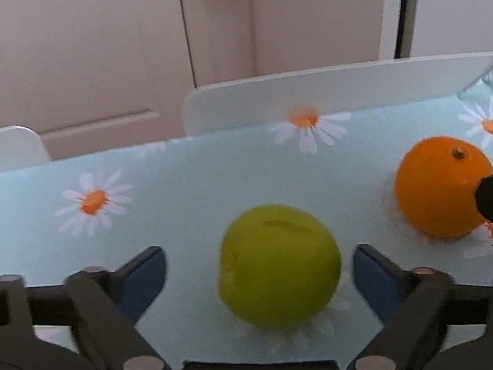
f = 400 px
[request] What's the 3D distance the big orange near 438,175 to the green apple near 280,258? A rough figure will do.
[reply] 9 cm.
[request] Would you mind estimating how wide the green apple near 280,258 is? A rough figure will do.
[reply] 5 cm.
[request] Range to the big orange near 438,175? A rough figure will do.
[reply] 18 cm.
